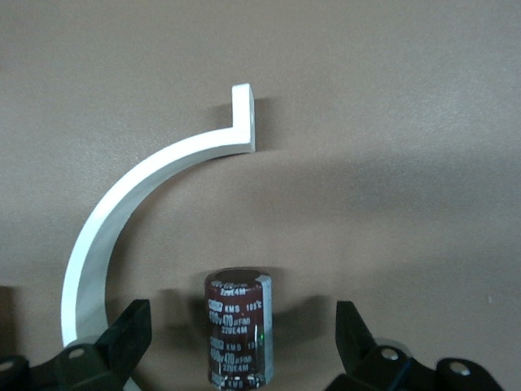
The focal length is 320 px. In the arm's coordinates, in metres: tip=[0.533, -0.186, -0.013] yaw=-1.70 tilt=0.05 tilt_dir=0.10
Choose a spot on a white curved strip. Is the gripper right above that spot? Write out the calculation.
White curved strip: at (84, 315)
Where the gripper would land: (243, 318)
Gap right in the image ≈ -0.070 m
Gap up in the image ≈ 0.012 m
Image right, in the arm's axes = (cos(yaw), sin(yaw)) = (cos(-1.70), sin(-1.70)) = (-0.129, -0.992)
Image up, in the arm's axes = (-sin(yaw), cos(yaw)) = (0.992, -0.129)
Move = gap right · image right + gap up · image up = -0.070 · (-0.129, -0.992) + 0.012 · (0.992, -0.129) = (0.021, 0.068) m
Target = tip + move = (0.533, -0.186) + (0.021, 0.068) = (0.554, -0.118) m
Length of the move = √(0.021² + 0.068²) = 0.071 m
Lined up (within 0.02 m)? 0.071 ≥ 0.02, so no
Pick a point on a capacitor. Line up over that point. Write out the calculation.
Capacitor: at (238, 293)
Where the gripper would land: (243, 318)
Gap right in the image ≈ 0.001 m
Gap up in the image ≈ 0.024 m
Image right, in the arm's axes = (cos(yaw), sin(yaw)) = (cos(-1.70), sin(-1.70)) = (-0.129, -0.992)
Image up, in the arm's axes = (-sin(yaw), cos(yaw)) = (0.992, -0.129)
Move = gap right · image right + gap up · image up = 0.001 · (-0.129, -0.992) + 0.024 · (0.992, -0.129) = (0.024, -0.004) m
Target = tip + move = (0.533, -0.186) + (0.024, -0.004) = (0.557, -0.190) m
Length of the move = √(0.024² + (-0.004)²) = 0.024 m
Already lined up (within 0.02 m)? 0.024 ≥ 0.02, so no
